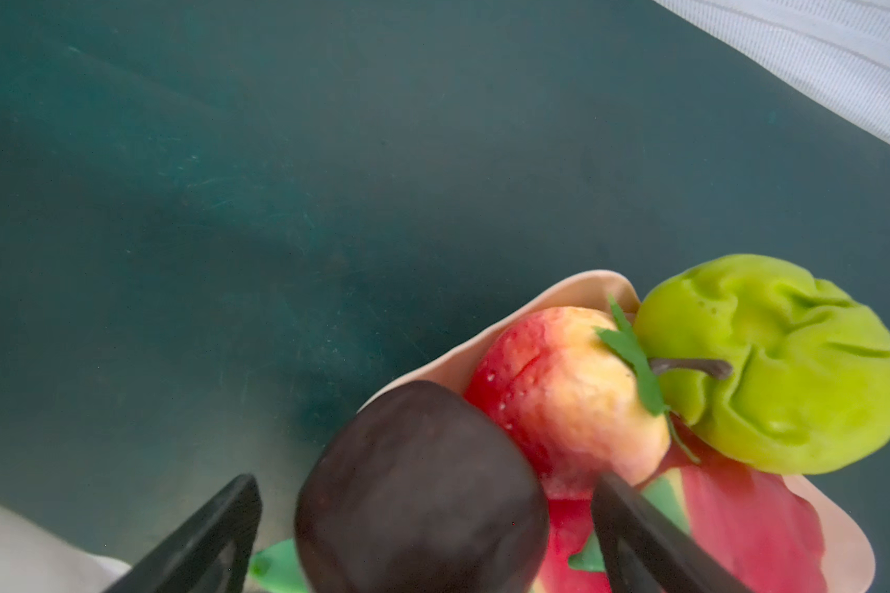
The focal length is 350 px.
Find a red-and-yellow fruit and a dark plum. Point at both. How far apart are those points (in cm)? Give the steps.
Red-and-yellow fruit: pixel (570, 392), depth ~ 9.6 cm
Dark plum: pixel (418, 533), depth ~ 7.2 cm
Gap across the image ~ 4.6 cm
Depth gap = 9.6 - 7.2 = 2.4 cm
Distance = sqrt(gap across the image**2 + depth gap**2) = sqrt(4.6**2 + 2.4**2) = 5.2 cm
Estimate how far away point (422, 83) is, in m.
0.19
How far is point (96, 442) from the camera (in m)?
0.15
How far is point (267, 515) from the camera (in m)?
0.17
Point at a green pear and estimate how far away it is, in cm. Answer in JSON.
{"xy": [786, 365], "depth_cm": 9.8}
